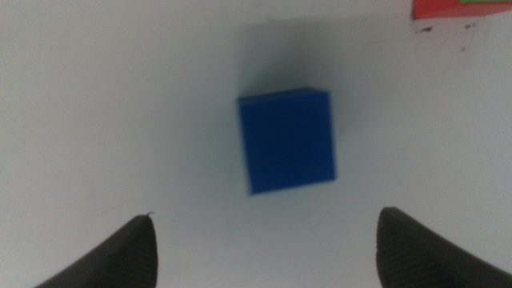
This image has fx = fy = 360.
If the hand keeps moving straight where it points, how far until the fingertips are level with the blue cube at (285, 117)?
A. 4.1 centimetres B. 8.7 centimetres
B

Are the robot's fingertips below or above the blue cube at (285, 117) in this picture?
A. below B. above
A

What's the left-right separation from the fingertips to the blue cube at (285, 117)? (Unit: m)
0.011 metres right.

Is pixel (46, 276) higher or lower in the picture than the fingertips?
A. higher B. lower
B

